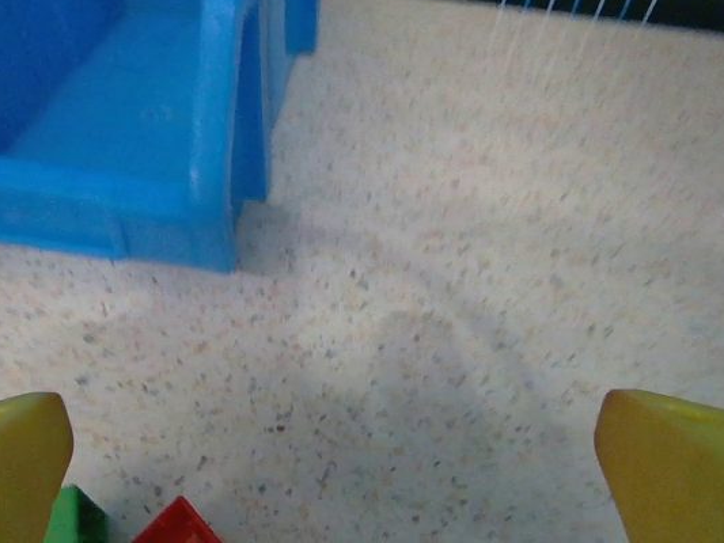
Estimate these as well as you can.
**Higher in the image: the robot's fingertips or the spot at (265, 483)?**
The robot's fingertips

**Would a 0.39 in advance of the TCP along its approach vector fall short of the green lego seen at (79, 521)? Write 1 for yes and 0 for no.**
1

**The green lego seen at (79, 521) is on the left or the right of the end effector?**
Left

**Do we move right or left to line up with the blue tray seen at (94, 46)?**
Left

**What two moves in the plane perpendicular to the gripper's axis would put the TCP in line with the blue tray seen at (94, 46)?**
Left by 5.8 in, up by 1.0 in

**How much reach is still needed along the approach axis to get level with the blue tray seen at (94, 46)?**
Roughly 10.9 in

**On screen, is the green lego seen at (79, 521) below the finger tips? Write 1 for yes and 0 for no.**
1

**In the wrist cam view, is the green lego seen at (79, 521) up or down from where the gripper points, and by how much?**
Down by 2.4 in

